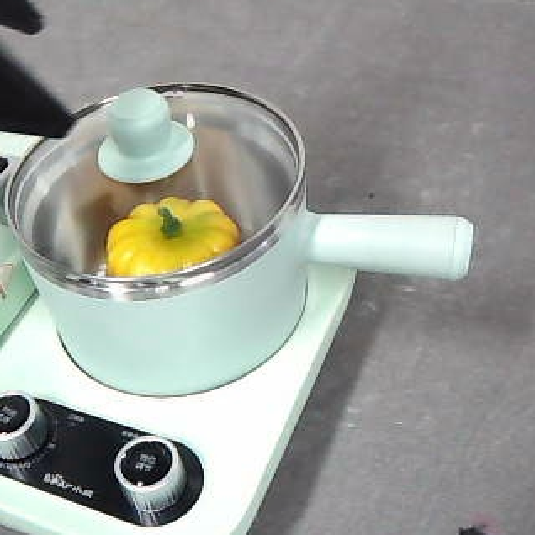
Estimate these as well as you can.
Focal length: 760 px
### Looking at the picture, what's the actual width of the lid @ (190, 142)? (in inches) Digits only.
4

